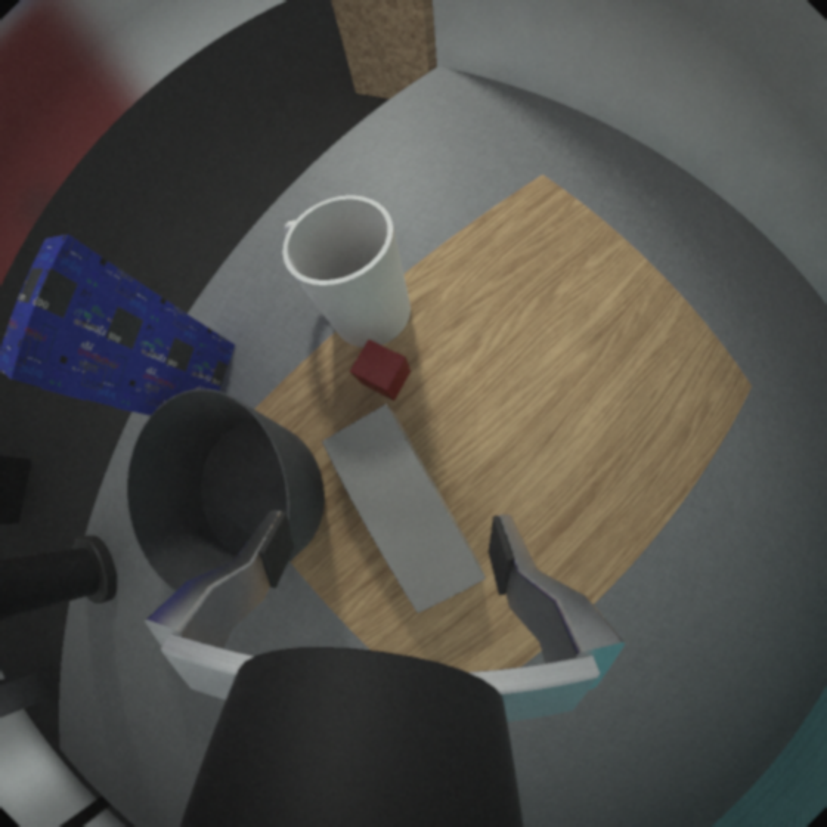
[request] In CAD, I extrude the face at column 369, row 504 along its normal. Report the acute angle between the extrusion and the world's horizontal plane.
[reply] roughly 90°
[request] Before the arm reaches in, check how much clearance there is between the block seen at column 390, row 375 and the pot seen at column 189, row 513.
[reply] roughly 2.6 in
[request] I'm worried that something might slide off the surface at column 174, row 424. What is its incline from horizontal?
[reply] roughly 84°
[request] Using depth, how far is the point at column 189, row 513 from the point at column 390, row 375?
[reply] roughly 8.8 in
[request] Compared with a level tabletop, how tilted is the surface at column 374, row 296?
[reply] roughly 90°
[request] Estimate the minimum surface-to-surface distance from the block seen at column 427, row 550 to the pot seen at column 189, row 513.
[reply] roughly 0.8 in
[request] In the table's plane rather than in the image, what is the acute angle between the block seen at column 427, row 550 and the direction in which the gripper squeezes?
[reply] roughly 60°
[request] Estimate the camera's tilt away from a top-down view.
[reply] roughly 10°
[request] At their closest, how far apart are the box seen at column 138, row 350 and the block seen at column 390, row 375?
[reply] roughly 5.6 in
